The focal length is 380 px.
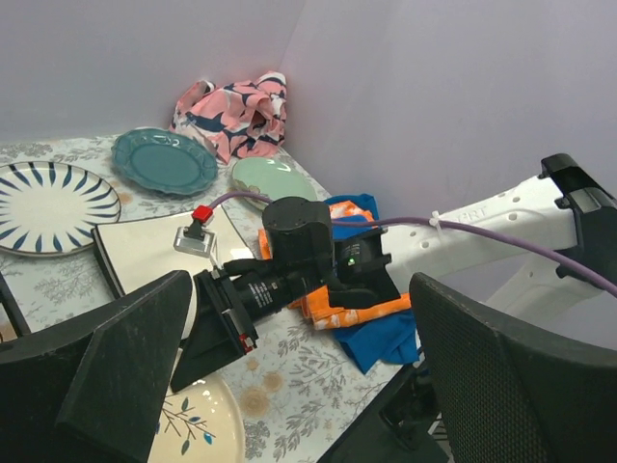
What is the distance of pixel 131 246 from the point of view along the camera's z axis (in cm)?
54.6

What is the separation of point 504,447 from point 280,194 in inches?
30.67

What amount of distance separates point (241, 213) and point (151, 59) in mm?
355

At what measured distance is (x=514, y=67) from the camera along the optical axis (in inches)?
25.81

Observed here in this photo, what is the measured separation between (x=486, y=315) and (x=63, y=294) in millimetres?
550

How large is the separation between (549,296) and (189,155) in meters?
0.69

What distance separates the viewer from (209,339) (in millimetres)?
397

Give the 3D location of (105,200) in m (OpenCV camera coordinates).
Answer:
(-0.328, -0.059, 0.630)

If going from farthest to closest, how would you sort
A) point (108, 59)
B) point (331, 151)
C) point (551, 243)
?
point (331, 151)
point (108, 59)
point (551, 243)

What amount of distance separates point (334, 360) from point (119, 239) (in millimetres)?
375

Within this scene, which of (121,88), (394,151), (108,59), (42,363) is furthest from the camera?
(394,151)

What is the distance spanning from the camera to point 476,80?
2.298ft

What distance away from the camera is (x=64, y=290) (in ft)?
1.66

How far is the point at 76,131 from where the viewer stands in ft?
2.42

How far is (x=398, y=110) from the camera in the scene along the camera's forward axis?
0.81m

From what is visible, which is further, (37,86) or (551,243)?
(37,86)

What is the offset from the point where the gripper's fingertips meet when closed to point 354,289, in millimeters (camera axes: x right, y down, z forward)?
(59, 42, 263)

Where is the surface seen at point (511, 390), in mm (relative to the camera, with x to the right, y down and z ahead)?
(43, 32, 76)

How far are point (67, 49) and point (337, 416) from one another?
73.5 cm

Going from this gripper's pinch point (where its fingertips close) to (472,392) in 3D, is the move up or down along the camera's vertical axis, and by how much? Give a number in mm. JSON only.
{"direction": "down", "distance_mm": 21}

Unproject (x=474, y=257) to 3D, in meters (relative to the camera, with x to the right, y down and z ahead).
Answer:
(0.179, 0.023, 0.387)

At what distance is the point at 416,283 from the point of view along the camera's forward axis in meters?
0.14

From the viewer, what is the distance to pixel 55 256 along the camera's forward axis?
524 mm

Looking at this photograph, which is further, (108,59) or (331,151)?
(331,151)

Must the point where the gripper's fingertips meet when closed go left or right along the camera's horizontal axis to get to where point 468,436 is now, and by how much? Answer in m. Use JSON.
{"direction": "right", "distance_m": 0.045}

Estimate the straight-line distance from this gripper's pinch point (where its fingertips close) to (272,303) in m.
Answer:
0.28

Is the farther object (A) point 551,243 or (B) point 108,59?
(B) point 108,59
